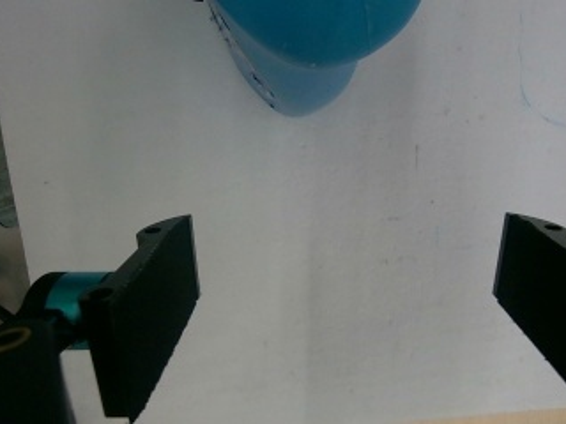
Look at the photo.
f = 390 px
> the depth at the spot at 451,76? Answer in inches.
8.7 in
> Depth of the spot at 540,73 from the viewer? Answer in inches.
8.7 in
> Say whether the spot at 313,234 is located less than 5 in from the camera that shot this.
no
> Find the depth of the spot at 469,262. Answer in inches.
9.6 in
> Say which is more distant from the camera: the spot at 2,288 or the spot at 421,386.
the spot at 2,288
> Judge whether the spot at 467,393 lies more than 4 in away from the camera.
yes
